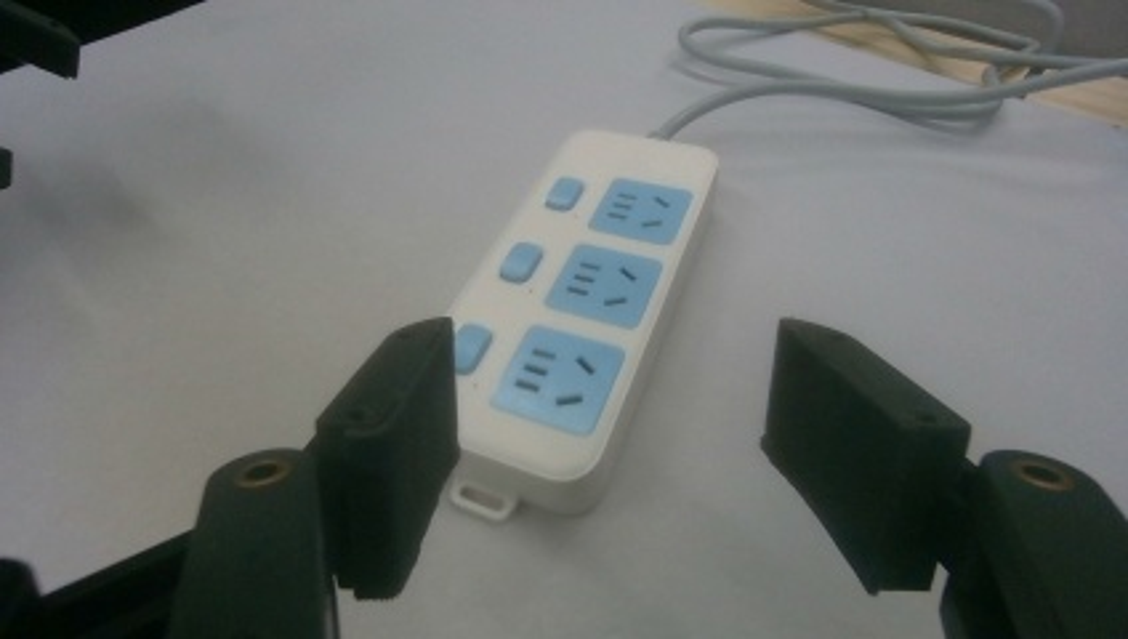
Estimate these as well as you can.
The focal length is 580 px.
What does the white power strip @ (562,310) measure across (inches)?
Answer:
2.8 in.
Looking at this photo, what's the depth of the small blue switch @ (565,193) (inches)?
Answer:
9.4 in.
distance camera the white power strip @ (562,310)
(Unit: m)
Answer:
0.201 m.
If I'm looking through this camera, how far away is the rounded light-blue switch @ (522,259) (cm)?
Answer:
21.6 cm.
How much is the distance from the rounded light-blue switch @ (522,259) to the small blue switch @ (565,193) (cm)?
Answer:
4.1 cm.
